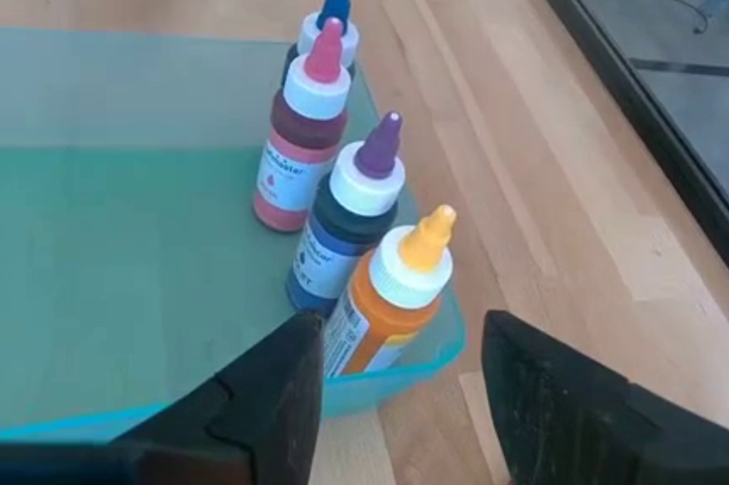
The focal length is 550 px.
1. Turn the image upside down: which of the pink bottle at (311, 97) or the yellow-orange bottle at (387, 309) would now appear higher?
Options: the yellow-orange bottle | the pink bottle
the yellow-orange bottle
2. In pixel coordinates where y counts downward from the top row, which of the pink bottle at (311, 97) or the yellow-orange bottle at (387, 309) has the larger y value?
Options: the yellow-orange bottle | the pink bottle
the yellow-orange bottle
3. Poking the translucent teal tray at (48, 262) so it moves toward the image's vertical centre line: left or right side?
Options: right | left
left
